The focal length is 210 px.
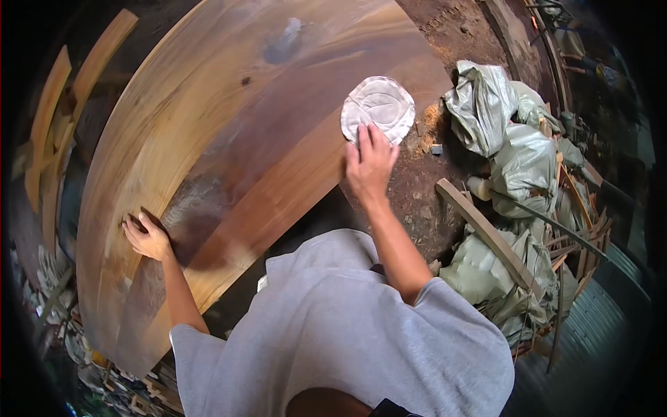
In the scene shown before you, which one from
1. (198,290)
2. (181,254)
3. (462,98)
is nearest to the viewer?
(181,254)

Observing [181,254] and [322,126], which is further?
[181,254]

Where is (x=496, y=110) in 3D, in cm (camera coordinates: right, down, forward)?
(112.9, -76.5, 103.8)

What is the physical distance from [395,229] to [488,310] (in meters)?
1.619

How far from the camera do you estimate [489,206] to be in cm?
154.3

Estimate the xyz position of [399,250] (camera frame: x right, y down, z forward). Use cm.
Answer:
(12.2, 6.2, 39.3)

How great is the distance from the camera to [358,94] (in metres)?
0.381

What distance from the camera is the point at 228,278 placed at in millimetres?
505

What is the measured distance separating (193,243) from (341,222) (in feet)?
1.348

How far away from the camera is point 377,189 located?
404 mm

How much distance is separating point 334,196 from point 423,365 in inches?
21.00

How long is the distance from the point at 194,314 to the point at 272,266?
25.7 centimetres

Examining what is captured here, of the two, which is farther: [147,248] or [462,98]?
[462,98]

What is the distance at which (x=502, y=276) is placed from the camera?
1.091m

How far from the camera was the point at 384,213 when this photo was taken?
41.1 centimetres

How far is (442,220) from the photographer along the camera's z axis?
5.551 feet

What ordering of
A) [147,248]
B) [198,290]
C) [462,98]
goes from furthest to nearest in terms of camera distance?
1. [462,98]
2. [198,290]
3. [147,248]

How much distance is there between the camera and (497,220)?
1.558 metres

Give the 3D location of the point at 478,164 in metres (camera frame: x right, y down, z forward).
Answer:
(1.199, -0.455, 1.462)

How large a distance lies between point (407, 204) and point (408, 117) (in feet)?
3.898

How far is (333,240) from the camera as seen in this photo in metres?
0.559

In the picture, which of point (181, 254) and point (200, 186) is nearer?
point (200, 186)

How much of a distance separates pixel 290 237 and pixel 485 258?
1.263 metres
